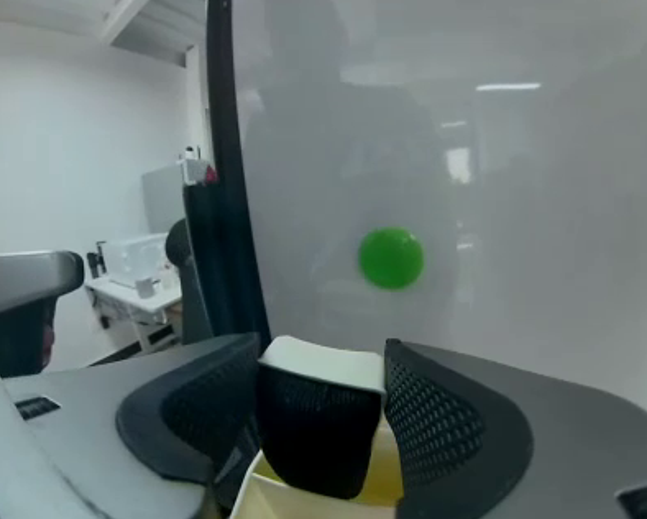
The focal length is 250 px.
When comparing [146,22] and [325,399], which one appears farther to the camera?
[146,22]

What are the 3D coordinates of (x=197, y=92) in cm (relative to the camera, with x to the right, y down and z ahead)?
(-140.8, -177.5, 216.9)

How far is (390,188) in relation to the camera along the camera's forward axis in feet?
0.364

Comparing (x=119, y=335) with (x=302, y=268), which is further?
(x=119, y=335)

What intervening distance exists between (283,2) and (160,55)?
3179mm

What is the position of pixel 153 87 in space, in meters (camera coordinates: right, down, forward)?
(-1.788, -1.690, 1.882)

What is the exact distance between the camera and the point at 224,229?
140mm

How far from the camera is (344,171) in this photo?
0.379ft

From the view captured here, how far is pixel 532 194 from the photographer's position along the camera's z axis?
0.090 m

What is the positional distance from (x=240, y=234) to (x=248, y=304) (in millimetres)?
44

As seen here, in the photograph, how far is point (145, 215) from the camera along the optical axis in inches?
81.22

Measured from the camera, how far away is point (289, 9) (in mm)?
95

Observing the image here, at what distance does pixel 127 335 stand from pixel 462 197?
2.709 metres

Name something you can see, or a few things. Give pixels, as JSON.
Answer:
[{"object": "cream plastic whiteboard box", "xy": [247, 505]}]

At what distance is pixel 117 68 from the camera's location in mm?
1507

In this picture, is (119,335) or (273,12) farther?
(119,335)

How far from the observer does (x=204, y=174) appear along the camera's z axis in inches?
73.90

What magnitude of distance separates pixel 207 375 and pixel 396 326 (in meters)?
0.094
